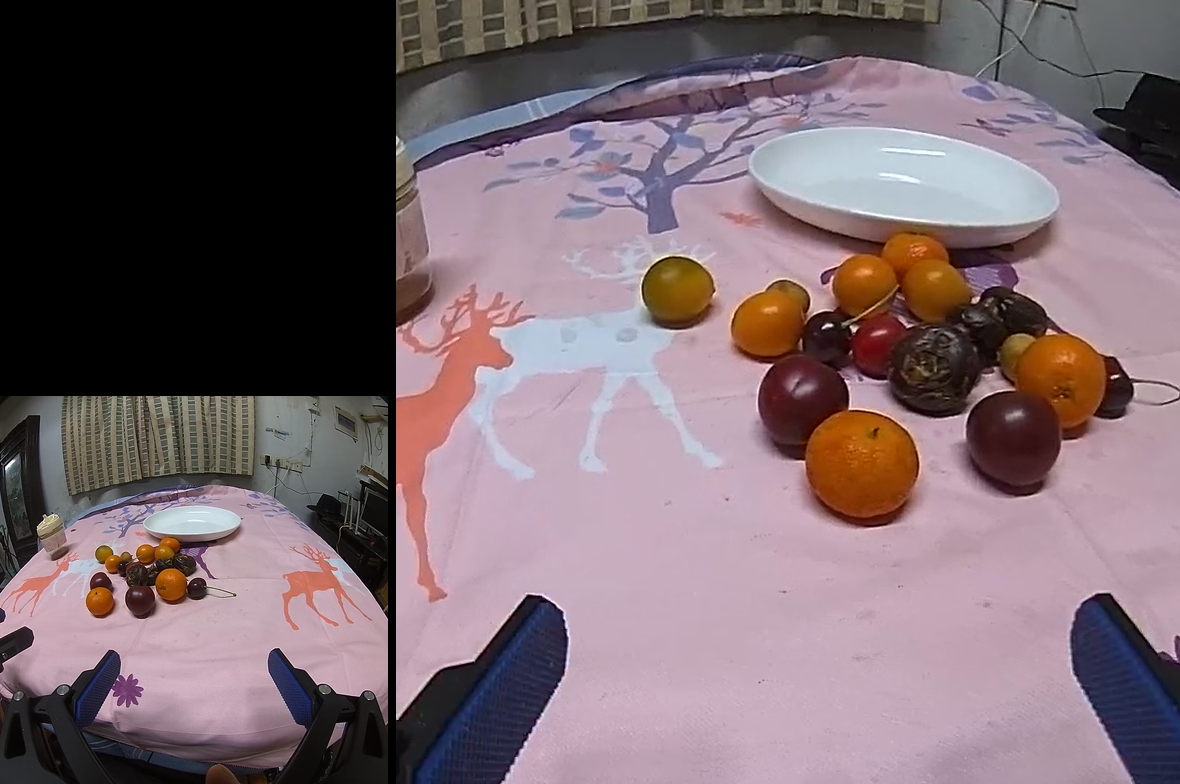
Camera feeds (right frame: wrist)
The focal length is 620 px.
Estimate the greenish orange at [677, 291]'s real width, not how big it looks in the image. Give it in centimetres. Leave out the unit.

4.3

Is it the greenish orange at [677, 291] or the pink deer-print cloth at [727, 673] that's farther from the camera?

greenish orange

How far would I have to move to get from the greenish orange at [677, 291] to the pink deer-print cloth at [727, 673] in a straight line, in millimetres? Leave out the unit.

218

